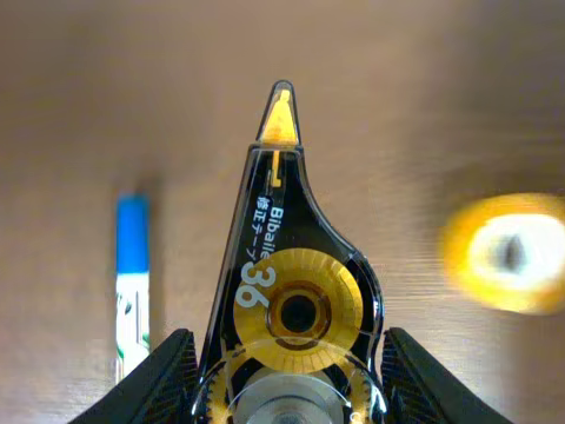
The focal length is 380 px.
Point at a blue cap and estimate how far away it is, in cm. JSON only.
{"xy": [132, 219], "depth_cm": 19.8}
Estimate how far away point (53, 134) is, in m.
0.211
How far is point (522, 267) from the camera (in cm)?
18.5
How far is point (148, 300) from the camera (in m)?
0.204
